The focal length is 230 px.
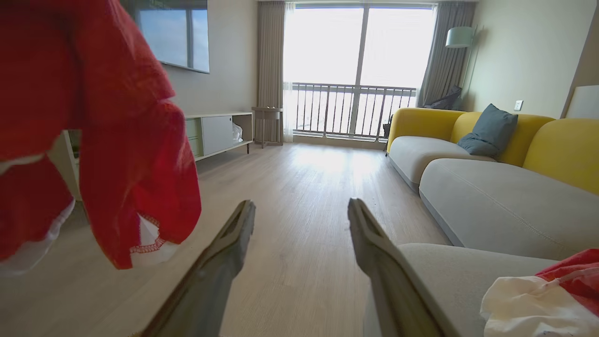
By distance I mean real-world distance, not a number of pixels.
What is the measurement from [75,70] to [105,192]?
5.7 centimetres

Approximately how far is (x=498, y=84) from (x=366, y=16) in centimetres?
182.8

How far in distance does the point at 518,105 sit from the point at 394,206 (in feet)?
4.767

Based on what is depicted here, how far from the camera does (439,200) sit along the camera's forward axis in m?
1.235

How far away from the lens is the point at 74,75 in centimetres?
9.2

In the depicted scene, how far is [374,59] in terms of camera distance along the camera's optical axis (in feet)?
10.476

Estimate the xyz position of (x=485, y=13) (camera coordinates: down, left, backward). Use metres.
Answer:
(-1.699, -2.051, -2.451)

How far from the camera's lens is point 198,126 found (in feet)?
5.732

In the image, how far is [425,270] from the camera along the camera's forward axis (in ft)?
1.402

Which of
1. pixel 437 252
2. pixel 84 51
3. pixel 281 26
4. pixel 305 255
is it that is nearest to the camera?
pixel 84 51

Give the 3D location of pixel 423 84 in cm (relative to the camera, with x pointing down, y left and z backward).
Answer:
(-111.1, -164.2, -303.9)

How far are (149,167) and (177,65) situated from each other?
205.8 cm

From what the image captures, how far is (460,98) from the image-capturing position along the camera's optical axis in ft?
9.262

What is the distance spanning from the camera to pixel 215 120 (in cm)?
189.5

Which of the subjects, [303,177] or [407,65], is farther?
[407,65]

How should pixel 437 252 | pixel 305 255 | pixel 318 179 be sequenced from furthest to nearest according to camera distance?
pixel 318 179, pixel 305 255, pixel 437 252

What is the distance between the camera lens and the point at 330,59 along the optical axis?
3.291m

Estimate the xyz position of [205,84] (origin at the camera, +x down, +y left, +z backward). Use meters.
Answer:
(-0.829, 0.927, -2.286)

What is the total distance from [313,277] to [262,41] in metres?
3.212

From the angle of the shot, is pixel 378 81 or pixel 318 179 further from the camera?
pixel 378 81

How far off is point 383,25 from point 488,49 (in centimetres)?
130.5

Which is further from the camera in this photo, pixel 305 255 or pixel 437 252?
pixel 305 255

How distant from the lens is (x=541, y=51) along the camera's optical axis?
5.404 ft
